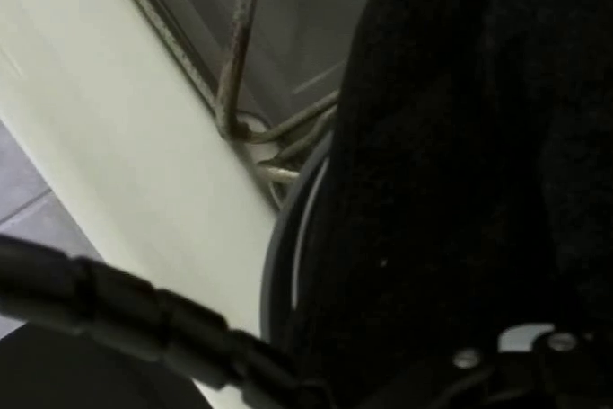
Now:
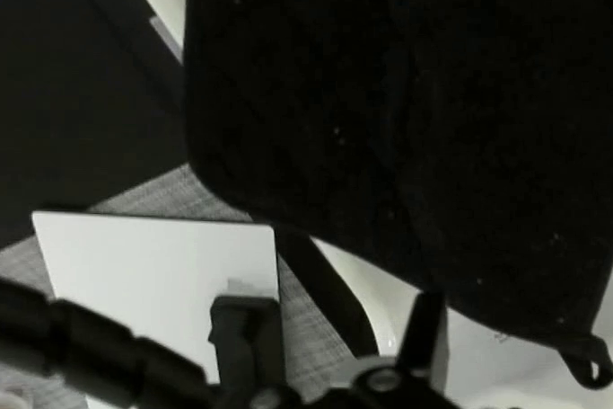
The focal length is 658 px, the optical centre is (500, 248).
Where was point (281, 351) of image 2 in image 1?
out of view
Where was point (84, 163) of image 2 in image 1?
out of view
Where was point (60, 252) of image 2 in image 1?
out of view
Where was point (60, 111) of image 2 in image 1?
out of view
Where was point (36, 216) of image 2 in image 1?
out of view
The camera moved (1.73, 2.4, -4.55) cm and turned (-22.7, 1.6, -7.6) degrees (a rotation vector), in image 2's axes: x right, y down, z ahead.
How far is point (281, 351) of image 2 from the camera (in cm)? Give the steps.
Match in image 1: out of view, so can't triangulate
Depth by eye ≈ 63.9 cm
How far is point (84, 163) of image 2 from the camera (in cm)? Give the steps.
Match in image 1: out of view, so can't triangulate
Depth by eye ≈ 52.4 cm
